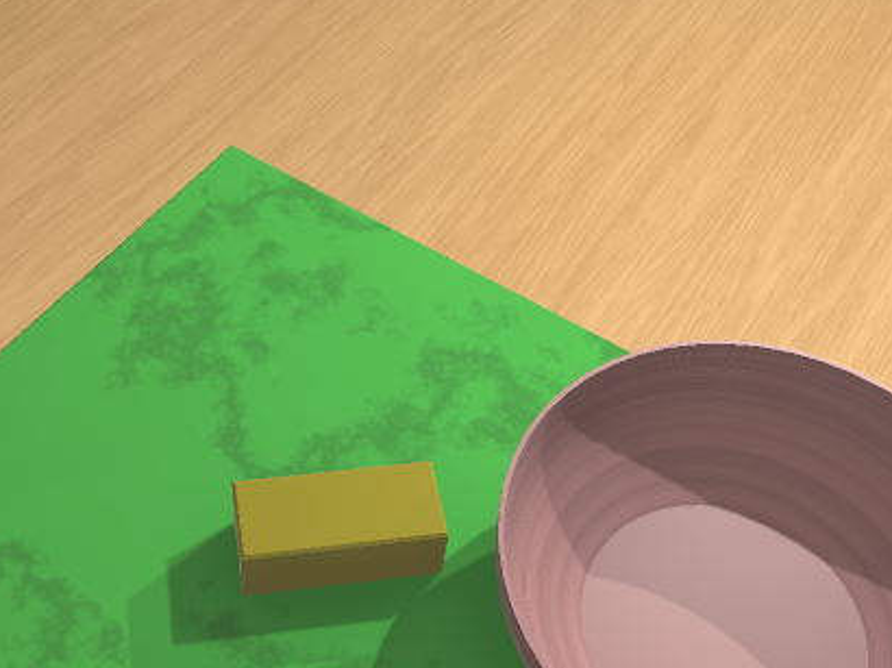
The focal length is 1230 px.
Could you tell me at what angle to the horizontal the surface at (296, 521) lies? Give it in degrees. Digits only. 0
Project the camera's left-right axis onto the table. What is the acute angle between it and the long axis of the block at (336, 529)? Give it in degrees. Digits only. 11
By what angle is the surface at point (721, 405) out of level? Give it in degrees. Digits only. 59
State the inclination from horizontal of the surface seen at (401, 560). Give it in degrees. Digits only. 90
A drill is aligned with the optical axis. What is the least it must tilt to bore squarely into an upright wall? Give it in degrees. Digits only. 50
